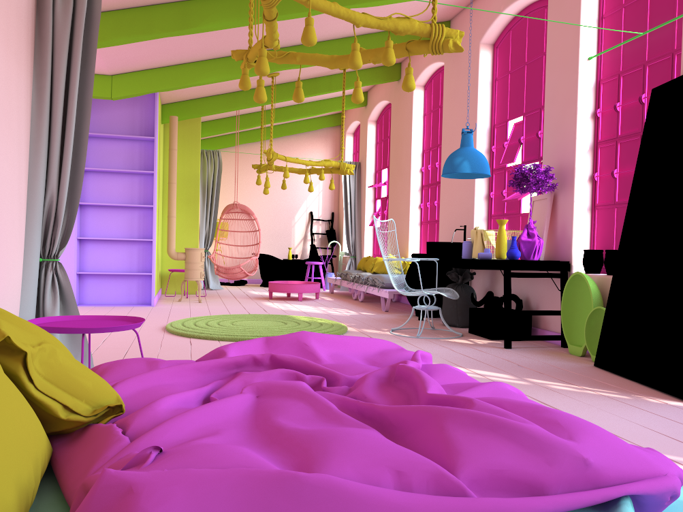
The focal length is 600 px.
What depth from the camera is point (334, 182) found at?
1459cm

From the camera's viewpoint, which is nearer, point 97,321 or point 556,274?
point 97,321

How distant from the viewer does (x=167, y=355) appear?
472 cm

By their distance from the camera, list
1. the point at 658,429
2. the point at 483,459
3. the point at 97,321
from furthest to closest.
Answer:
the point at 97,321 → the point at 658,429 → the point at 483,459

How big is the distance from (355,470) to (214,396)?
795 millimetres

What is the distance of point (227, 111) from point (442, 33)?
6231mm

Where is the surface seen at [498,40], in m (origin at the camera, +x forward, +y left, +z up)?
(7.61, -1.96, 2.70)

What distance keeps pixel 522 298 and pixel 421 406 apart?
5.18 m

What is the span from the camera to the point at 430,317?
792cm

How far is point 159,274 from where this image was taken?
32.9ft

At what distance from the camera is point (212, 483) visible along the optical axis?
1.19 meters

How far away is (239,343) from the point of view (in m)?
2.53

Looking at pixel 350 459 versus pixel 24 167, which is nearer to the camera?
pixel 350 459

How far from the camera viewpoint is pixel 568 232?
577 centimetres

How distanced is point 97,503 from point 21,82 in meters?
3.18

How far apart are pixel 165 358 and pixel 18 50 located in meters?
2.32

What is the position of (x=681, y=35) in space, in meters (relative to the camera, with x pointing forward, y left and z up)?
(4.79, -2.68, 1.74)

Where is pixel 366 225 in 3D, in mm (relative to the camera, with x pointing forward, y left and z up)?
(12466, -506, 624)

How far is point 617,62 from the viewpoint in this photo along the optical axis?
5.49m

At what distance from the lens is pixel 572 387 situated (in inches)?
156

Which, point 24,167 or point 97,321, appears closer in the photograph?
point 97,321

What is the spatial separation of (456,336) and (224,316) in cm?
265

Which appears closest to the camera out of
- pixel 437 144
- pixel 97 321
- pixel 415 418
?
pixel 415 418
